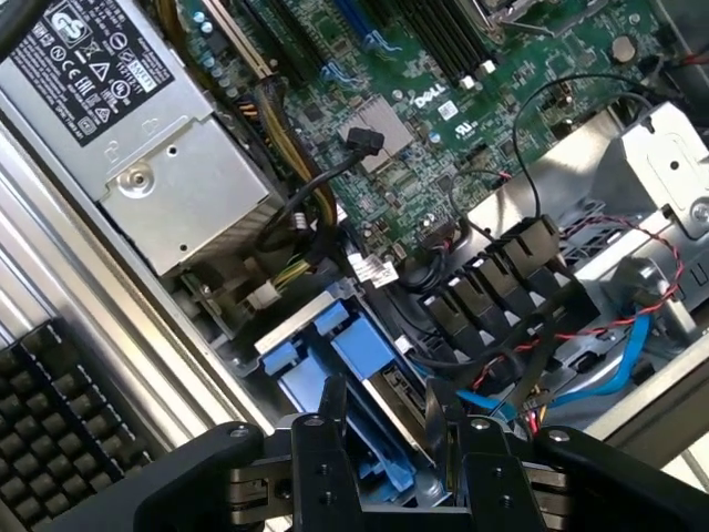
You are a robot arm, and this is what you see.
**Question:** What's the depth to the point at x=397, y=205? In cm, please. Reply in plain English.
**Answer:** The point at x=397, y=205 sits 35.1 centimetres from the camera.

**Question:** Distance between the point at x=129, y=462 and the point at x=694, y=289 please
In cm, please. Reply in plain English.
**Answer:** Straight-line distance, the point at x=129, y=462 to the point at x=694, y=289: 42.9 centimetres.

**Question:** Work out how far the point at x=579, y=238 is from the point at x=618, y=234. In cm, please. Reply in plain English.
**Answer:** The distance separating the point at x=579, y=238 and the point at x=618, y=234 is roughly 3.5 centimetres.

**Question:** Which one is farther, camera-wise: the point at x=618, y=234 or the point at x=424, y=85? Reply in plain English.
**Answer:** Out of the point at x=618, y=234 and the point at x=424, y=85, the one further from the camera is the point at x=424, y=85.

**Question:** What's the z-distance of the point at x=579, y=238 from the camera? In cm, please. Reply in plain English.
**Answer:** The distance from the camera to the point at x=579, y=238 is 32.4 centimetres.

**Question:** From the camera's point of view, is the point at x=694, y=289 or the point at x=656, y=284 farther away? Reply in plain English.
**Answer:** Out of the point at x=656, y=284 and the point at x=694, y=289, the one further from the camera is the point at x=694, y=289.

**Question:** From this vantage point, how far off is the point at x=129, y=462? In cm, please. Reply in plain English.
**Answer:** Relative to the camera, the point at x=129, y=462 sits at a depth of 33.9 centimetres.

